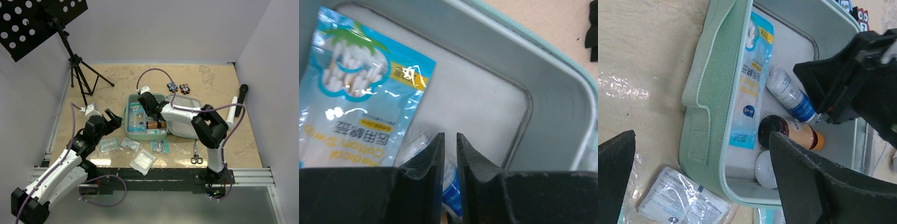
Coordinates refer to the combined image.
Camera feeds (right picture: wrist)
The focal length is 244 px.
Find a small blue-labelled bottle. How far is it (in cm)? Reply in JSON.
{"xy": [789, 91], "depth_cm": 32.8}
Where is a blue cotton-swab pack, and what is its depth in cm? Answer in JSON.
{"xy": [751, 82], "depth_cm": 30.9}
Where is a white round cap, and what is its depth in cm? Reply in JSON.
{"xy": [766, 169], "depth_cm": 30.5}
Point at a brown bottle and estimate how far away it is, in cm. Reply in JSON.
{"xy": [801, 131], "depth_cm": 31.1}
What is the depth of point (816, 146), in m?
0.344
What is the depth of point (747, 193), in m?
0.240
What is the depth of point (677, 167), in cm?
26.6
